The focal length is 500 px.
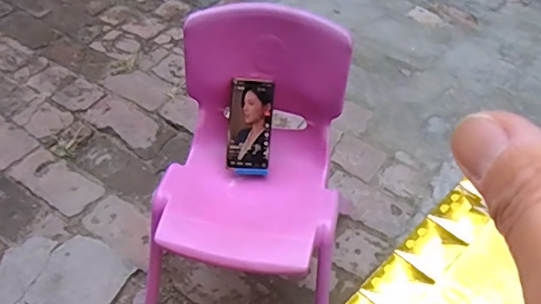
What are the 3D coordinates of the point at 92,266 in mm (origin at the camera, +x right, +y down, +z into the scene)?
(-364, 234, 1016)

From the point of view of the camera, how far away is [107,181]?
3.959 ft

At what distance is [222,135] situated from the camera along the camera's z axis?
0.92m

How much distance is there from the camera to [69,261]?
105.0cm

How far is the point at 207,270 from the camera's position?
1.02 m

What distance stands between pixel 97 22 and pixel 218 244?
1034 mm

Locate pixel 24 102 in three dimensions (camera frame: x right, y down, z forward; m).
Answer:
(-0.664, -0.132, 1.357)

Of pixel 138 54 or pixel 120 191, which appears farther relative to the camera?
pixel 138 54

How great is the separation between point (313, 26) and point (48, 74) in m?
0.94

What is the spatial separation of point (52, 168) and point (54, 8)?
654mm

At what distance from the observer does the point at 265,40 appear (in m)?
0.83

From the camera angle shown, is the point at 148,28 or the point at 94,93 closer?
the point at 94,93

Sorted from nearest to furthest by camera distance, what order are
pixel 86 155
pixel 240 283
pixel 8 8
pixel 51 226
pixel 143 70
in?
pixel 240 283 → pixel 51 226 → pixel 86 155 → pixel 143 70 → pixel 8 8

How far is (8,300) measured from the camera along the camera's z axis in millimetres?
986

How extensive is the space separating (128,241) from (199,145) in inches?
12.12

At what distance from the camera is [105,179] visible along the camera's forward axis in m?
1.21

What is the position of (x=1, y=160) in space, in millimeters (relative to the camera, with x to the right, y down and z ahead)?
(-652, 22, 1213)

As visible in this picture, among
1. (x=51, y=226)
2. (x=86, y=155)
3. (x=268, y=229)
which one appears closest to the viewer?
(x=268, y=229)

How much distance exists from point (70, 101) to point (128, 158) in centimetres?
25.7

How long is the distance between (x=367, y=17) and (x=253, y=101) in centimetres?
84.6

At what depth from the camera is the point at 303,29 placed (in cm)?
81.6

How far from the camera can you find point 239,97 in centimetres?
87.3

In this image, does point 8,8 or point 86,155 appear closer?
point 86,155
